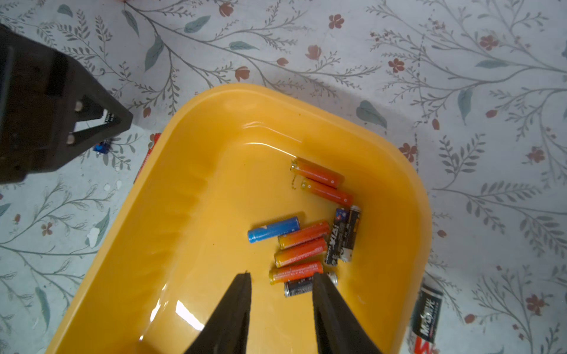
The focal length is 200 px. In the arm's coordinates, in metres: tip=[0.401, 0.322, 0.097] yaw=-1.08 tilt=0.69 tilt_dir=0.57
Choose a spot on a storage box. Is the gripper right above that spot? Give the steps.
Storage box: at (199, 215)
Going straight down, the gripper lands at: (287, 260)
Gap right in the image: about -0.078 m
Gap up in the image: about 0.033 m
Image right, in the arm's axes = (cos(yaw), sin(yaw)) = (cos(-1.08), sin(-1.08)) = (0.471, -0.882)
Image up, in the arm's axes = (-sin(yaw), cos(yaw)) = (0.882, 0.471)
Move = gap right * image right + gap up * image up = -0.078 * (0.471, -0.882) + 0.033 * (0.882, 0.471) = (-0.008, 0.084) m
Goal = tip + move = (0.401, 0.322) + (-0.008, 0.084) = (0.393, 0.406) m
Length of the move = sqrt((-0.008)^2 + 0.084^2) = 0.084 m
Lined up (within 0.02 m)? 0.084 >= 0.02, so no
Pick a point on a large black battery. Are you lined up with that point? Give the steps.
Large black battery: at (428, 315)
Going straight down, the gripper lands at: (287, 260)
Gap right in the image: about 0.105 m
Gap up in the image: about -0.036 m
Image right, in the arm's axes = (cos(yaw), sin(yaw)) = (cos(-1.08), sin(-1.08)) = (0.471, -0.882)
Image up, in the arm's axes = (-sin(yaw), cos(yaw)) = (0.882, 0.471)
Move = gap right * image right + gap up * image up = 0.105 * (0.471, -0.882) + (-0.036) * (0.882, 0.471) = (0.018, -0.110) m
Goal = tip + move = (0.401, 0.322) + (0.018, -0.110) = (0.419, 0.212) m
Length of the move = sqrt(0.018^2 + (-0.110)^2) = 0.111 m
Lined up (within 0.02 m)? 0.111 >= 0.02, so no
